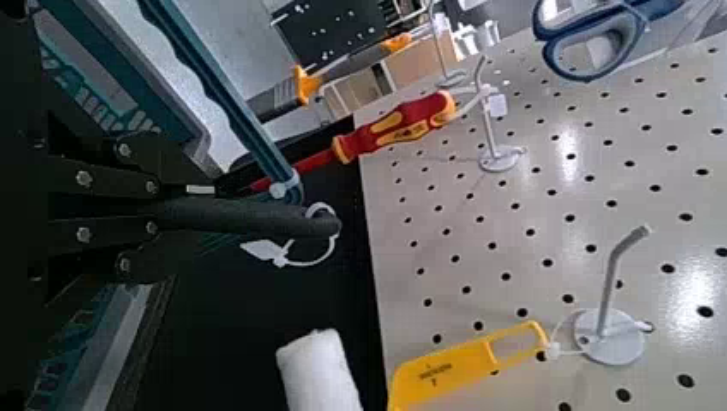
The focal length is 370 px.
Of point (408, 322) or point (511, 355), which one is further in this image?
point (408, 322)

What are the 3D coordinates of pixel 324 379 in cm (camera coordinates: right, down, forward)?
(-2.4, 10.4, 22.3)

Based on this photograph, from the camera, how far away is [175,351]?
36.4 centimetres

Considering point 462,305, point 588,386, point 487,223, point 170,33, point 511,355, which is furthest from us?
point 487,223

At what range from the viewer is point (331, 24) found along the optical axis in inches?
174.29

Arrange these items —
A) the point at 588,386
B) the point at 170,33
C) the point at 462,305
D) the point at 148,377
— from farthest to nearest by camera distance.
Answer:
the point at 148,377 > the point at 462,305 > the point at 588,386 > the point at 170,33

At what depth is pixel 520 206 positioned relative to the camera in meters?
0.29

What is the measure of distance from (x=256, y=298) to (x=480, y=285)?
223 millimetres

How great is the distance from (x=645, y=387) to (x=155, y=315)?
431 mm

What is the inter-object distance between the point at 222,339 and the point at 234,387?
56mm

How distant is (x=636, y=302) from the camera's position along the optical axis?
0.699ft

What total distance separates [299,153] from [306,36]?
4300 millimetres

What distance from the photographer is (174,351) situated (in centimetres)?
36.6

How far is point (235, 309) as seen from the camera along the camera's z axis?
0.37 meters

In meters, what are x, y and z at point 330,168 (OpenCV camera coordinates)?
(-0.044, -0.050, 0.469)

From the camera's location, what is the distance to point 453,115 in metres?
0.28

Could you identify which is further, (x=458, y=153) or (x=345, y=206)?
(x=345, y=206)

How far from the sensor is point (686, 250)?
220mm

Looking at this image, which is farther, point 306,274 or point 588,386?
point 306,274

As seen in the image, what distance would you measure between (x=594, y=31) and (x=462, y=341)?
0.749 feet

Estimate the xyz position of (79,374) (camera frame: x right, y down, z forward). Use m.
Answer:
(-0.145, 0.085, 0.187)

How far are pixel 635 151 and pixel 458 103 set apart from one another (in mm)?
192

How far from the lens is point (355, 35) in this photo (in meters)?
4.63
